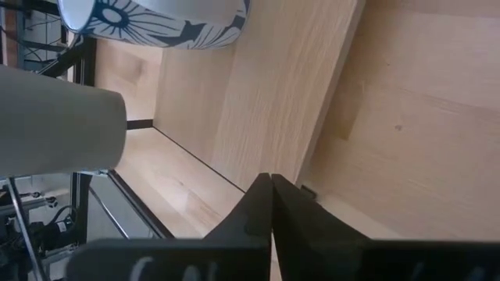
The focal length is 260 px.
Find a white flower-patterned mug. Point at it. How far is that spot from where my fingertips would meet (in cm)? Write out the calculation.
Where the fingertips would meet: pixel (273, 183), depth ≈ 10.9 cm
White flower-patterned mug: pixel (117, 19), depth ≈ 13.7 cm
Ahead = object depth - fingertip depth = 13.7 - 10.9 = 2.8 cm
Right of the fingertips ≈ -8.1 cm
Down from the fingertips ≈ -8.3 cm
Straight-line distance = √(ahead² + right² + down²) = √(2.8² + (-8.1)² + (-8.3)²) = 11.9 cm
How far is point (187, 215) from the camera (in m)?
0.363
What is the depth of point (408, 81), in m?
0.170
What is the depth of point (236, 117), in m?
0.223
